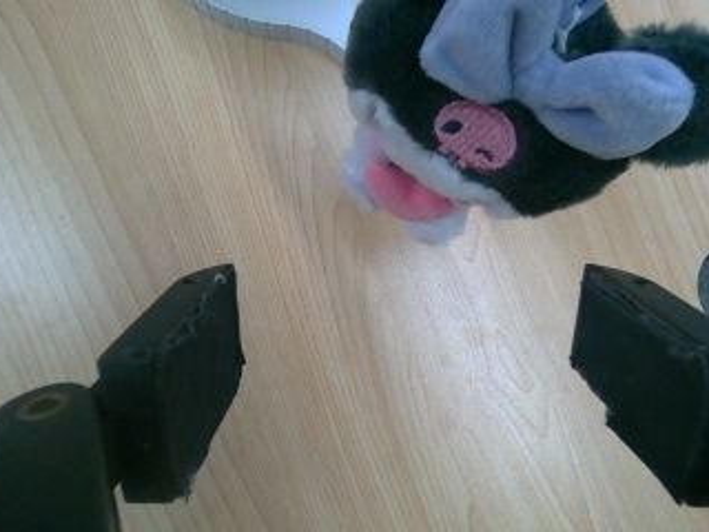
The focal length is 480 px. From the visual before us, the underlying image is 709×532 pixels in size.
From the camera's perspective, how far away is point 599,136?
10.2 cm

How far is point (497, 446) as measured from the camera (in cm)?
24.5

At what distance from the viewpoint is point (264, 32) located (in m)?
0.242

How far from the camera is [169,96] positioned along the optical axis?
242 mm

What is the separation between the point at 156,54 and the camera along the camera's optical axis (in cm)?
24.2

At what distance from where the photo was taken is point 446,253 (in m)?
0.247

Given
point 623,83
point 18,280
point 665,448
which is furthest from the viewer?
point 18,280

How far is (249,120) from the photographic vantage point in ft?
0.798

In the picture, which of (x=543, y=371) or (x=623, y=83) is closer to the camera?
(x=623, y=83)

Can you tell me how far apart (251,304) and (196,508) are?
0.104m

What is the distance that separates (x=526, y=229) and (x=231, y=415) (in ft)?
0.581

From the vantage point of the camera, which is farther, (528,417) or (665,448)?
(528,417)

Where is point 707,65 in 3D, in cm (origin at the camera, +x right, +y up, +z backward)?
(7.3, 4.2, -9.7)

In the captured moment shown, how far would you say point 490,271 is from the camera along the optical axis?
248 mm

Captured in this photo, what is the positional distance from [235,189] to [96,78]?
0.289ft

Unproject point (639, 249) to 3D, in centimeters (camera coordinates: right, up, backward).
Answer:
(15.2, 0.9, -25.2)

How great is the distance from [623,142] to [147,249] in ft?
0.697
